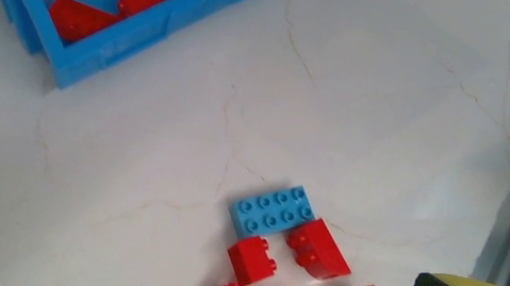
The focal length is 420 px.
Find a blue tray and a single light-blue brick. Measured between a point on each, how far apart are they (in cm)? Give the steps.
Blue tray: at (122, 54), depth ≈ 36.7 cm
Single light-blue brick: at (275, 209), depth ≈ 34.1 cm
Difference across the image ≈ 18.4 cm
Depth difference = 36.7 - 34.1 = 2.6 cm
Straight-line distance = sqrt(difference across the image^2 + depth difference^2) = sqrt(18.4^2 + 2.6^2) = 18.6 cm
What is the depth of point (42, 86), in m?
0.372
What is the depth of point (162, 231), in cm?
33.6
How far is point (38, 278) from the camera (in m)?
0.305
